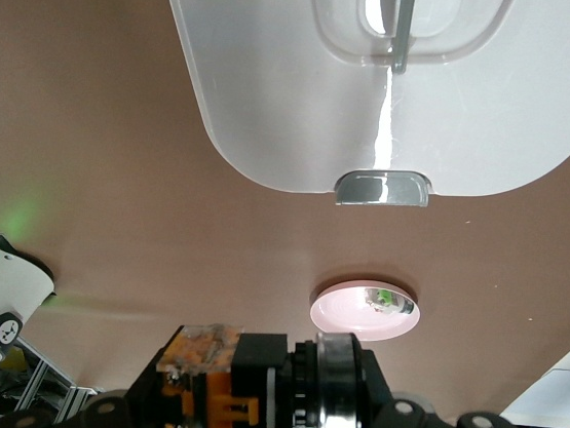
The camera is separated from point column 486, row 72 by 8.4 in.
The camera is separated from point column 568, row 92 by 8.5 in.
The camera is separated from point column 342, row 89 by 9.1 in.
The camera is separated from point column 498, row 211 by 19.4 in.
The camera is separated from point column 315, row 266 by 24.2 in.
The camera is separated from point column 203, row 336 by 5.6 in.
